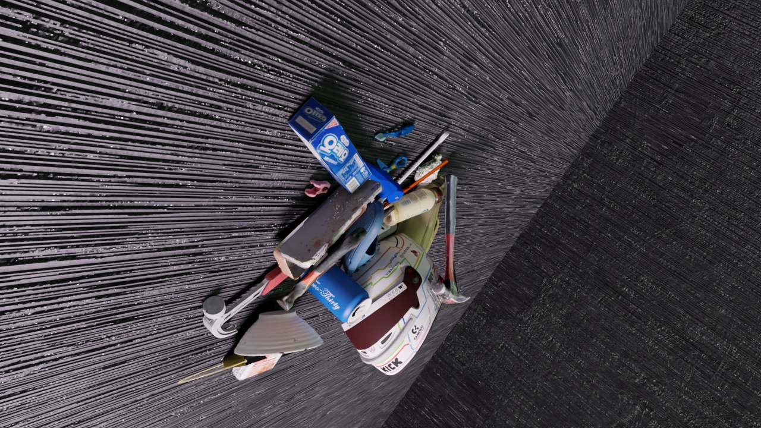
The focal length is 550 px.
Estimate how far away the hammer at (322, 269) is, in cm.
95.6
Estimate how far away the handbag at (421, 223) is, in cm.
142.3
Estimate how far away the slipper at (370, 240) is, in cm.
112.6
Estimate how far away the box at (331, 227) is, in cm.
99.1
